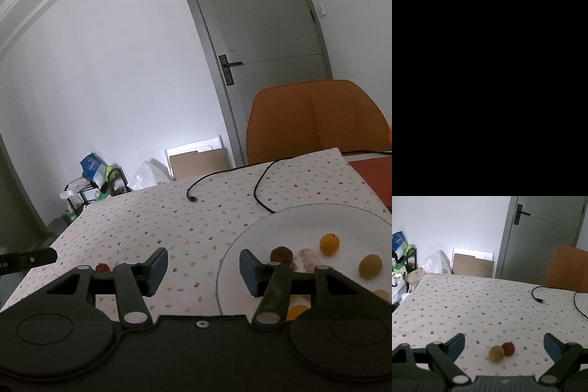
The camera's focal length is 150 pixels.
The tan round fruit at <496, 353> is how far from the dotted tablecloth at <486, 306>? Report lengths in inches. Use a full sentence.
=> The straight-line distance between the dotted tablecloth at <486, 306> and the tan round fruit at <496, 353> is 6.1 in.
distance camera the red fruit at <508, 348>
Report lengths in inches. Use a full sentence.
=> Seen from the camera, the red fruit at <508, 348> lies at a depth of 9.4 in.
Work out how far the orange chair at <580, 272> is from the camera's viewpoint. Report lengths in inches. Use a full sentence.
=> In this image, the depth of the orange chair at <580, 272> is roughly 27.5 in.
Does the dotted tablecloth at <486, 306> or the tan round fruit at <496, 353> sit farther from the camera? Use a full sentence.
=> Looking at the dotted tablecloth at <486, 306> and the tan round fruit at <496, 353>, the one further back is the dotted tablecloth.
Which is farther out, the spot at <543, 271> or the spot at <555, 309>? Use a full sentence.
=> Between the spot at <543, 271> and the spot at <555, 309>, the greater distance from the camera belongs to the spot at <543, 271>.
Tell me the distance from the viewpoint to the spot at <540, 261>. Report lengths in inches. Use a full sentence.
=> The depth of the spot at <540, 261> is 65.0 in.
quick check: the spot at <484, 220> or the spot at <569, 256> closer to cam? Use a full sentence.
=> Comparing how far the spot at <484, 220> and the spot at <569, 256> are from the camera, the nearer is the spot at <569, 256>.
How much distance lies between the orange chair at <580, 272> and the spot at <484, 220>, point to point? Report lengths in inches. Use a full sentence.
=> Measured in 3D, the distance from the orange chair at <580, 272> to the spot at <484, 220> is 45.6 in.
